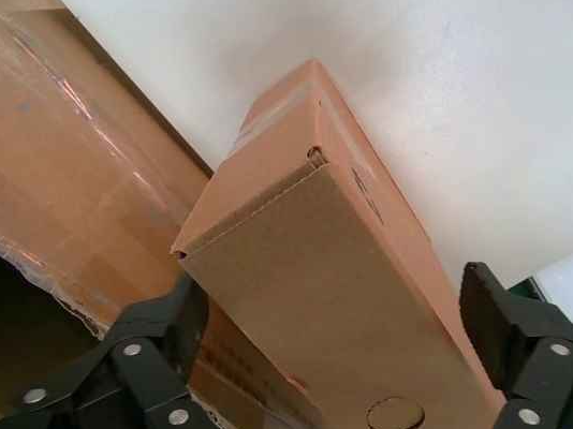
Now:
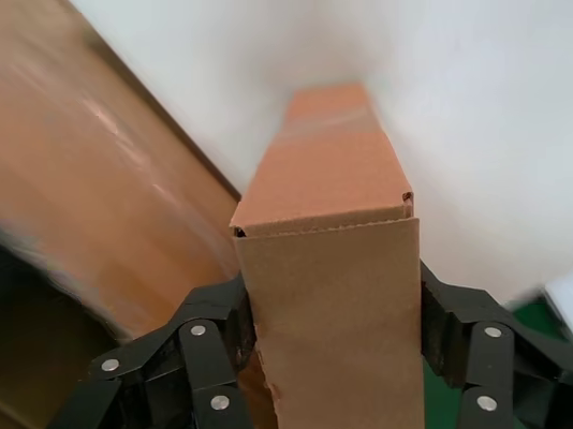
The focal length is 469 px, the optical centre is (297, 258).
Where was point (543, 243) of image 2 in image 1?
[513, 196]
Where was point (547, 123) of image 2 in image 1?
[520, 60]
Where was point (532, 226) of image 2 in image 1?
[502, 177]
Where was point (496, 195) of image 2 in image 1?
[463, 142]
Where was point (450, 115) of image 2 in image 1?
[413, 49]
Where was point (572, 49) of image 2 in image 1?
out of view
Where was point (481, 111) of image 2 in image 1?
[448, 44]
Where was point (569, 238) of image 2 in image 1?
[540, 190]
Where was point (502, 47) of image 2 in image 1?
out of view
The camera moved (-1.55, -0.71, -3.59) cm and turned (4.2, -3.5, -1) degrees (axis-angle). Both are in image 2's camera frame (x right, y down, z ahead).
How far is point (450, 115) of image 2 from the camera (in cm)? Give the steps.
Match in image 1: (413, 49)
Lens distortion: small
Corrected for the turn = (413, 49) rotated by (-4.2, 3.5, 1) degrees = (443, 88)
Disparity in y = 88 - 115 = -27 px
Pixels from centre = 88 - 258 = -170 px
Depth = (focal length * move down - pixels from centre * move ahead) / disparity = (469 * (-0.71) - (-170) * (-3.59)) / (-27) = (-332.99 - 610.3) / (-27) = -943.29 / (-27) = 34.9 cm
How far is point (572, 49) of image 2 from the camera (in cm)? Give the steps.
Match in image 1: out of view, so can't triangulate
Depth ≈ 31.6 cm
